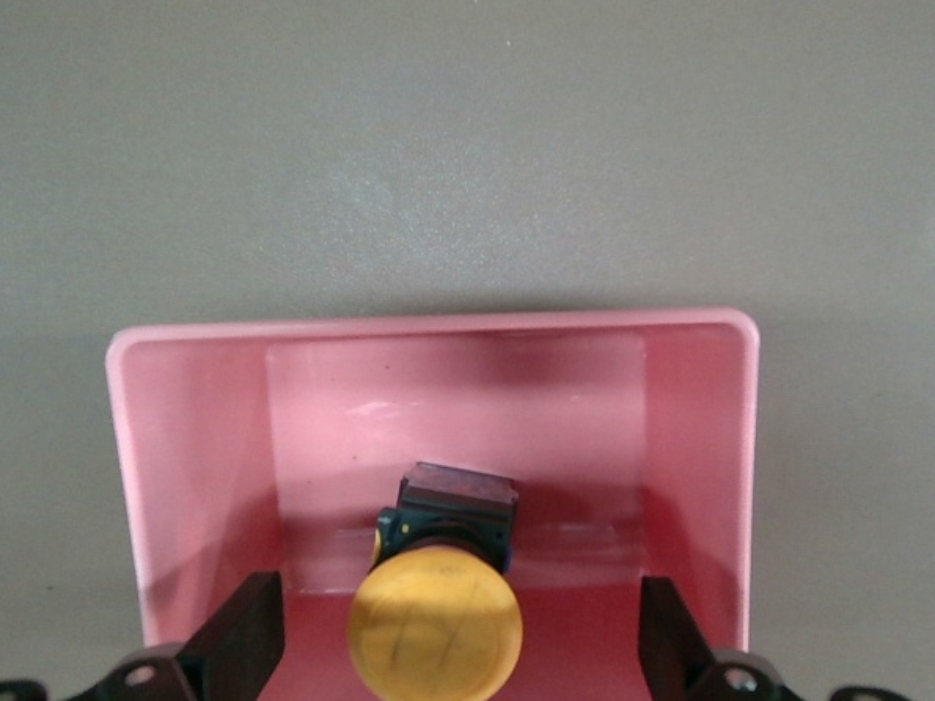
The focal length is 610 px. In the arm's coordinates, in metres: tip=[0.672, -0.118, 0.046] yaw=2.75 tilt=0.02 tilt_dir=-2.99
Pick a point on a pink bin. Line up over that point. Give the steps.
Pink bin: pixel (692, 431)
Spot straight below the gripper: (466, 591)
Error right in the image: about 0.064 m
Error up in the image: about 0.042 m
Image right, in the arm's axes = (cos(yaw), sin(yaw)) = (cos(2.75), sin(2.75)) = (-0.924, 0.382)
Image up, in the arm's axes = (-sin(yaw), cos(yaw)) = (-0.382, -0.924)
Move = error right * image right + error up * image up = 0.064 * (-0.924, 0.382) + 0.042 * (-0.382, -0.924) = (-0.075, -0.014) m
Goal = tip + move = (0.672, -0.118) + (-0.075, -0.014) = (0.597, -0.132) m
Distance to move = sqrt((-0.075)^2 + (-0.014)^2) = 0.076 m
Lined up before moving (within 0.02 m)? 0.076 >= 0.02, so no
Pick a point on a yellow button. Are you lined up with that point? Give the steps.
Yellow button: pixel (436, 632)
Spot straight below the gripper: (466, 591)
Error right in the image: about -0.005 m
Error up in the image: about 0.008 m (measured parallel to the ground, though from here the point appears below the landing spot)
Image right, in the arm's axes = (cos(yaw), sin(yaw)) = (cos(2.75), sin(2.75)) = (-0.924, 0.382)
Image up, in the arm's axes = (-sin(yaw), cos(yaw)) = (-0.382, -0.924)
Move = error right * image right + error up * image up = -0.005 * (-0.924, 0.382) + 0.008 * (-0.382, -0.924) = (0.002, -0.009) m
Goal = tip + move = (0.672, -0.118) + (0.002, -0.009) = (0.674, -0.127) m
Distance to move = sqrt(0.002^2 + (-0.009)^2) = 0.009 m
Lined up (within 0.02 m)? 0.009 < 0.02, so yes
